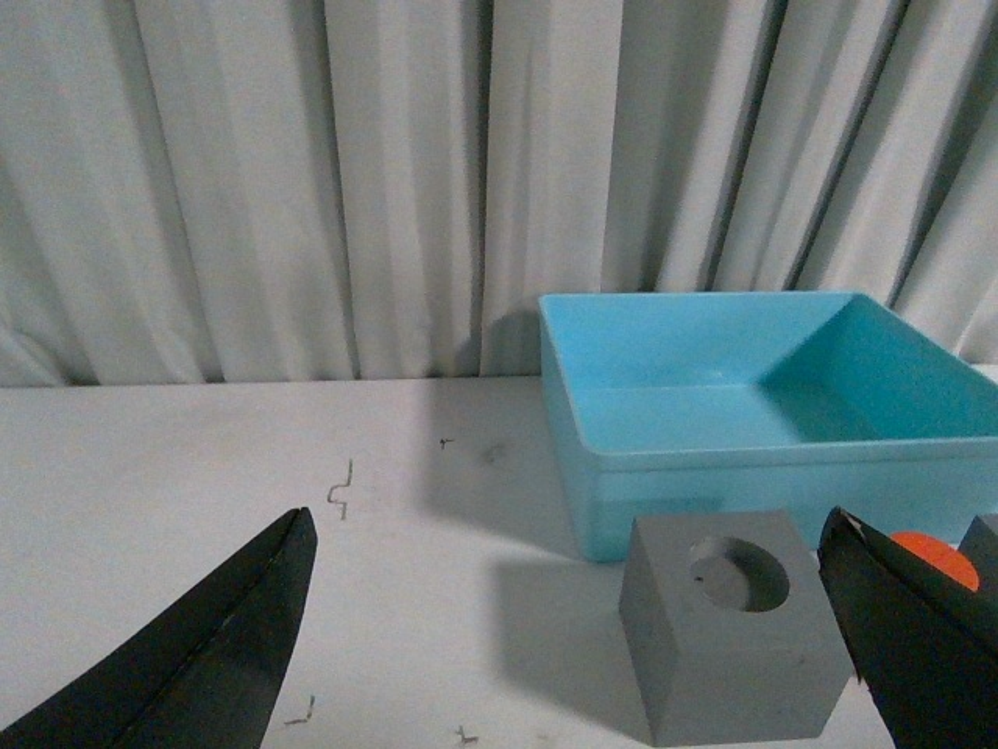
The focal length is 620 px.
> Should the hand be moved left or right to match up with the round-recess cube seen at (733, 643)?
right
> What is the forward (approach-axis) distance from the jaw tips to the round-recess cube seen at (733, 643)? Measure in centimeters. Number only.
10.8
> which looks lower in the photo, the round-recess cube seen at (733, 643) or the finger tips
the round-recess cube seen at (733, 643)
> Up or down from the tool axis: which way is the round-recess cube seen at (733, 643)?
down
